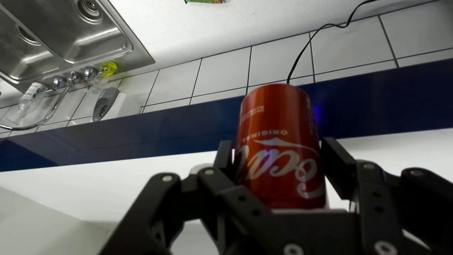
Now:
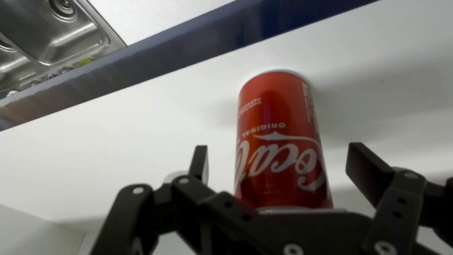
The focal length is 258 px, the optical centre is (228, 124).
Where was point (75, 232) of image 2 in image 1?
[100, 230]
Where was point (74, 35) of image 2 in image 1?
[98, 36]
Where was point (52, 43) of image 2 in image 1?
[76, 42]
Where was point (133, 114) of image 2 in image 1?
[184, 168]
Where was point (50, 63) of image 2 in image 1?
[74, 62]
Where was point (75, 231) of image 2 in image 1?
[101, 229]
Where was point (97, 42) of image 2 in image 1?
[121, 47]
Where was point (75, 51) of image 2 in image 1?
[99, 52]
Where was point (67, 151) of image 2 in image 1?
[120, 181]
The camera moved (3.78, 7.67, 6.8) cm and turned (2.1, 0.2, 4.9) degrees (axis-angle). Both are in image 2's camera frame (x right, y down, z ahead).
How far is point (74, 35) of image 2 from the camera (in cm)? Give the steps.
Same point in image 1: (98, 36)
Lens distortion: small
Without the rotation = (98, 36) rotated by (-2.1, -0.2, -4.9) degrees = (92, 58)
Disparity in y = 58 − 35 = 23 px
Pixels from centre = 58 − 124 = -66 px
Depth = (focal length × move down − pixels from centre × move ahead) ÷ disparity = (258 × 7.67 − (-66) × 6.8) ÷ 23 = (1978.86 − (-448.8)) ÷ 23 = 2427.66 ÷ 23 = 105.6 cm
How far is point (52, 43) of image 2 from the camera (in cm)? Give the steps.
Same point in image 1: (76, 42)
Lens distortion: small
Without the rotation = (76, 42) rotated by (-2.1, -0.2, -4.9) degrees = (70, 65)
Disparity in y = 65 − 43 = 22 px
Pixels from centre = 65 − 124 = -59 px
Depth = (focal length × move down − pixels from centre × move ahead) ÷ disparity = (258 × 7.67 − (-59) × 6.8) ÷ 22 = (1978.86 − (-401.2)) ÷ 22 = 2380.06 ÷ 22 = 108.2 cm
